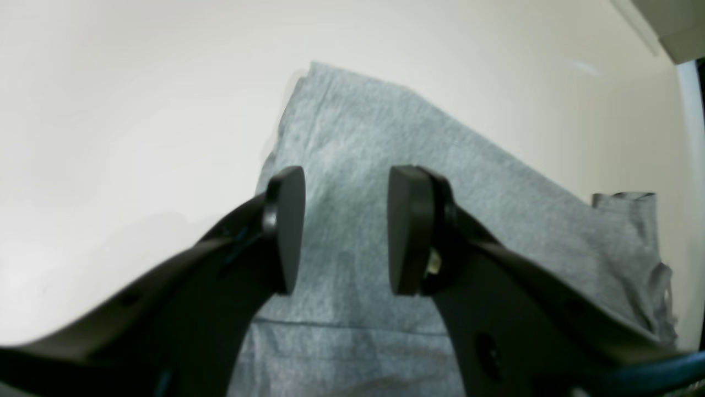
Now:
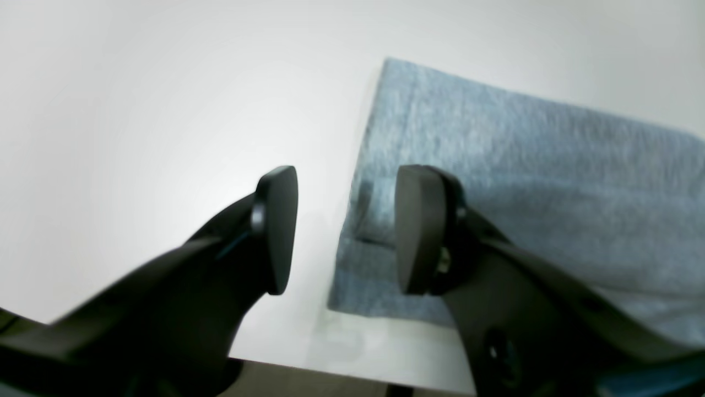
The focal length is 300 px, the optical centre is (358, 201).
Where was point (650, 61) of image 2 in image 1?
hidden
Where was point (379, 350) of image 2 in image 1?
out of view
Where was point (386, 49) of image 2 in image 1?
hidden
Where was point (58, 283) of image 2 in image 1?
out of view
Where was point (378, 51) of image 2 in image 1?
hidden
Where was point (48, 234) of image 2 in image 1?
out of view
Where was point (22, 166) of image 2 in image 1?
out of view
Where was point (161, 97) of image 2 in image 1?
out of view
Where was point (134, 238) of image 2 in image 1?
out of view
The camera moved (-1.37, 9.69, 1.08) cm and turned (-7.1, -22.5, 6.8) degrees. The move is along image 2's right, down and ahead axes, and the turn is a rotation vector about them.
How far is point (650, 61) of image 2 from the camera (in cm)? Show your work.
Match in image 1: hidden, so can't triangulate
Depth: about 20.1 cm
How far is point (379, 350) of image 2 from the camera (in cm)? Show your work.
Match in image 1: out of view, so can't triangulate
Depth: about 19.5 cm
